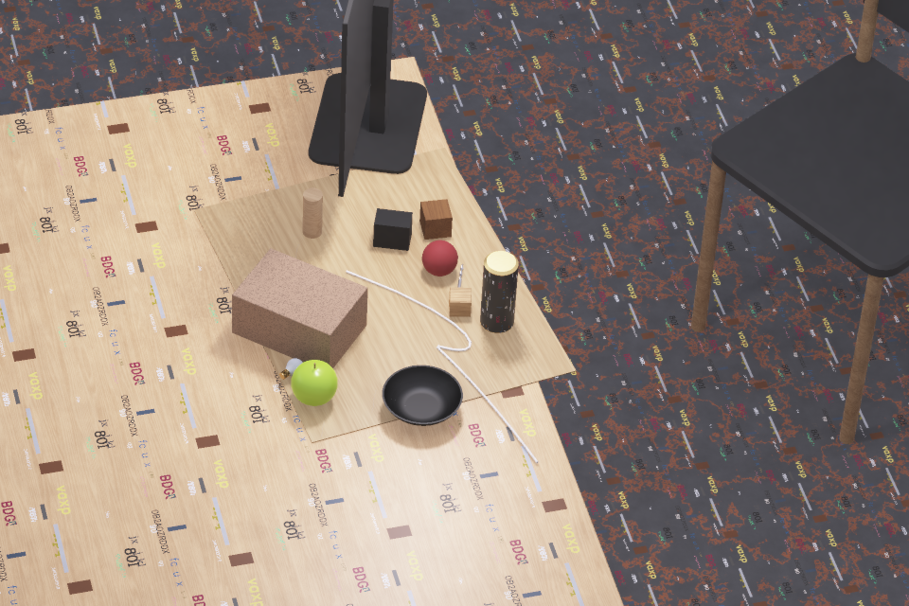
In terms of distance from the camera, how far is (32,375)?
5202mm

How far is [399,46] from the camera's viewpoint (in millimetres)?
7027

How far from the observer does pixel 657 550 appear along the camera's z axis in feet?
20.008

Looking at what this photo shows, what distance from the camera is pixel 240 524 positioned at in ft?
16.437

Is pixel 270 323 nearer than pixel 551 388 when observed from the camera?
Yes

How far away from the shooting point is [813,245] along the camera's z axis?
666.4cm

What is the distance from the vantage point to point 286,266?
5.267m

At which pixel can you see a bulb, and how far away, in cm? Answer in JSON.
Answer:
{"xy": [290, 368], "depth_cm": 520.2}

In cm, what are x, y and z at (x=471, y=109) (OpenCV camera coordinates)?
(3.3, -39.0, 690.1)

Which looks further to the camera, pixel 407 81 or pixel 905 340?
pixel 905 340

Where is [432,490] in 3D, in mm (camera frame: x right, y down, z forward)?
(-33, 278, 5071)

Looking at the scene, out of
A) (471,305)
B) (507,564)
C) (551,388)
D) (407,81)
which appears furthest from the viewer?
(551,388)

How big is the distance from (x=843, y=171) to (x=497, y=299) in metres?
1.117

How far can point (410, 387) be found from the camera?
520.4cm

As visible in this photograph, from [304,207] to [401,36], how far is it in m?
1.707

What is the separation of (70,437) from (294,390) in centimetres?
34.2

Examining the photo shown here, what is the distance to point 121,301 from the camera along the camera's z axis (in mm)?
5320

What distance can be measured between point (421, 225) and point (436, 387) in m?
0.355

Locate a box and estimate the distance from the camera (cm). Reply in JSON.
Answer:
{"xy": [299, 309], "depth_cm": 520.4}
